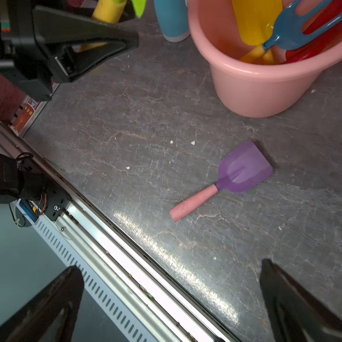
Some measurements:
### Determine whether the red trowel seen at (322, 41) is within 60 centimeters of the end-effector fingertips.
Yes.

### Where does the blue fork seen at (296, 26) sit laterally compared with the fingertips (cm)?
For the fingers to line up with the blue fork seen at (296, 26), the hand should shift 18.9 centimeters to the right.

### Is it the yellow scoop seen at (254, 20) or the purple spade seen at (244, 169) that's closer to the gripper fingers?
Of the yellow scoop seen at (254, 20) and the purple spade seen at (244, 169), the one closer to the gripper's fingertips is the purple spade.

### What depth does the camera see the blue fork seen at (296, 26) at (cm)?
In camera coordinates, the blue fork seen at (296, 26) has a depth of 28.8 centimeters.

